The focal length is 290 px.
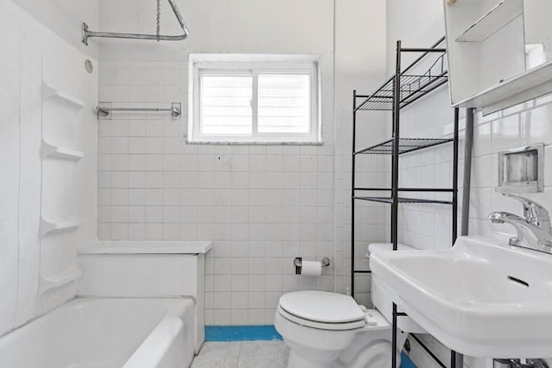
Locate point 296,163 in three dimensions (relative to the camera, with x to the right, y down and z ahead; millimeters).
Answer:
(137, -142, 1972)

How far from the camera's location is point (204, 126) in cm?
211

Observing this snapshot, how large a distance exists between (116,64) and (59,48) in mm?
413

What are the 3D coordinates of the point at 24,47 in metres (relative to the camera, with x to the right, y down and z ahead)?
(-1.17, -0.64, 1.31)

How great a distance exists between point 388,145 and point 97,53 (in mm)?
2029

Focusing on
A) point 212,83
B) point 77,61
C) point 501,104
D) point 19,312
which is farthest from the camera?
point 212,83

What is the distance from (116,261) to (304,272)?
1.14 meters

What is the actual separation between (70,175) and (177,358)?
1.20 metres

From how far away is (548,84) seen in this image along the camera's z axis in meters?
0.82

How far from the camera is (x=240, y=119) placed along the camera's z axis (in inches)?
83.3

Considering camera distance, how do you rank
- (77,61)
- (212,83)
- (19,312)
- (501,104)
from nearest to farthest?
(501,104) → (19,312) → (77,61) → (212,83)

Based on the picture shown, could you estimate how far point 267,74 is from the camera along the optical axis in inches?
83.7

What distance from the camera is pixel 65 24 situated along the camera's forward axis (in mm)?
1630

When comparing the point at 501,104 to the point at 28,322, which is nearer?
the point at 501,104

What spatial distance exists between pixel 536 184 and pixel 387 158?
1152mm

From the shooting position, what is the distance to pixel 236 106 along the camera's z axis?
2123mm

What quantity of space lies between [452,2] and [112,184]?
6.76 ft

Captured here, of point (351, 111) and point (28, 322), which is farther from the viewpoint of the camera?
point (351, 111)

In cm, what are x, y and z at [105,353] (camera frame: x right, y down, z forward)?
(-92, 91, 148)

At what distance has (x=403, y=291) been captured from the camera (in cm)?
71

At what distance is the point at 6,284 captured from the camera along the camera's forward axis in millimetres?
1205

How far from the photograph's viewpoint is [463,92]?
42.2 inches

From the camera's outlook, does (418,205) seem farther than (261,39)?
No
